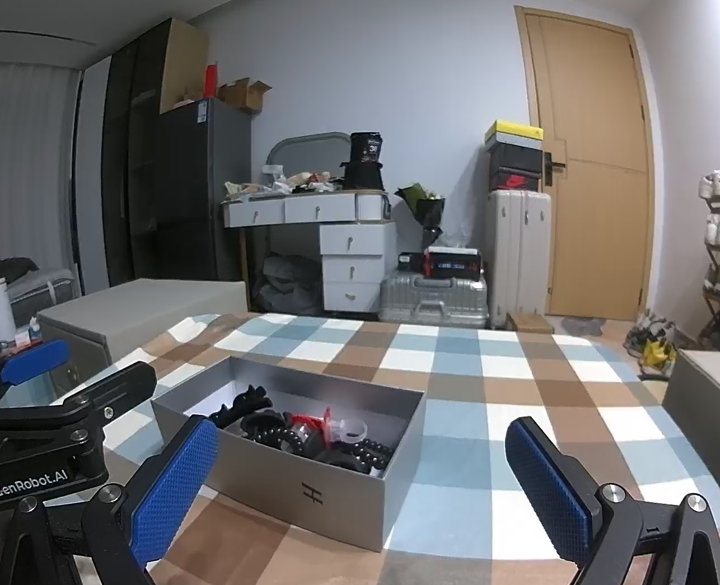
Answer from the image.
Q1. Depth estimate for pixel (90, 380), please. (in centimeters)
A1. roughly 34.3cm

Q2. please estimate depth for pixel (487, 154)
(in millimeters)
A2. roughly 1883mm

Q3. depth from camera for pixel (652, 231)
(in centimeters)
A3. roughly 164.4cm

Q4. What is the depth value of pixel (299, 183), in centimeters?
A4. roughly 187.2cm

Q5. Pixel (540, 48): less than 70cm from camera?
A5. no

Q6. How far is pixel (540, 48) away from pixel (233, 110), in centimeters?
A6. roughly 206.7cm

